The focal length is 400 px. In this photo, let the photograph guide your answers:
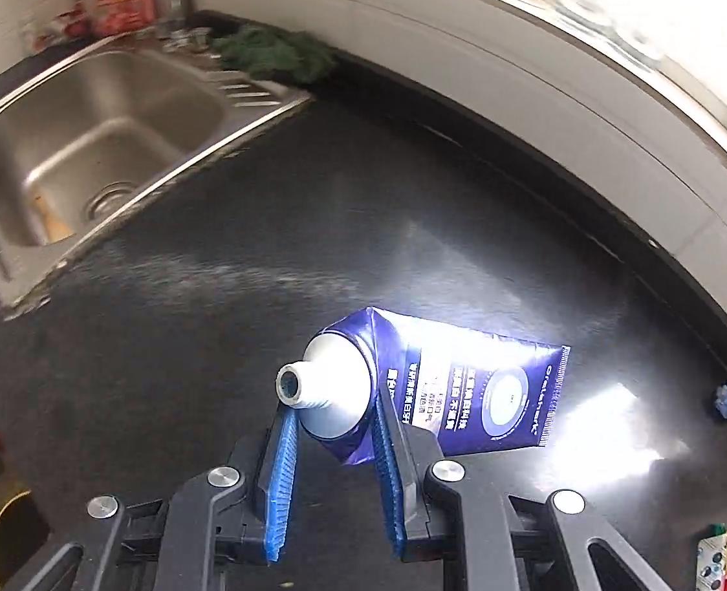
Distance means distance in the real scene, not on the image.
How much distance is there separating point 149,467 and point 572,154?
17.78 inches

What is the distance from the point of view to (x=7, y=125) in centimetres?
41.0

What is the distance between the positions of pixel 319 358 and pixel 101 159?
691mm

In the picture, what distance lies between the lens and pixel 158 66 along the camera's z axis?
45.4 cm

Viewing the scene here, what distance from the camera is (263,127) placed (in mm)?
378

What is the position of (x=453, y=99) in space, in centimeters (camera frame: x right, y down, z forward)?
(10.2, -21.3, 39.2)

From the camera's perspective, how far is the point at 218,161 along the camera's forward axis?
350 millimetres

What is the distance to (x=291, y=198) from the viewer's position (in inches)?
13.19

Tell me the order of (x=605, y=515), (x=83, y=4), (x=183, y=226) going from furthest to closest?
1. (x=83, y=4)
2. (x=183, y=226)
3. (x=605, y=515)

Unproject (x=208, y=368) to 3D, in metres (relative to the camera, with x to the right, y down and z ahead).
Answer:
(-0.103, 0.049, 0.249)

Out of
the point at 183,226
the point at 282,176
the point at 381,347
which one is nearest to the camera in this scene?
the point at 381,347

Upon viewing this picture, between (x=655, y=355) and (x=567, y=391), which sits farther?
(x=655, y=355)

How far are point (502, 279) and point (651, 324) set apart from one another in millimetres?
182

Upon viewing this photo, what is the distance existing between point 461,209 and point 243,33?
0.348m

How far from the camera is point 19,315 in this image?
0.783ft

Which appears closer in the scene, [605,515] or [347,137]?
[605,515]

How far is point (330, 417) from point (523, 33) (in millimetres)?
373

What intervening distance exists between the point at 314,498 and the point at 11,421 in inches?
9.16

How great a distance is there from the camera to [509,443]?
15.3 centimetres

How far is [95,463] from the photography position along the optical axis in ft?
0.656

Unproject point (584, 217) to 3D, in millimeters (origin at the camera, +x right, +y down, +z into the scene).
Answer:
(232, -81, 366)

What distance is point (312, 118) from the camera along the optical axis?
0.402 m

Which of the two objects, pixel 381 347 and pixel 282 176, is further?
pixel 282 176
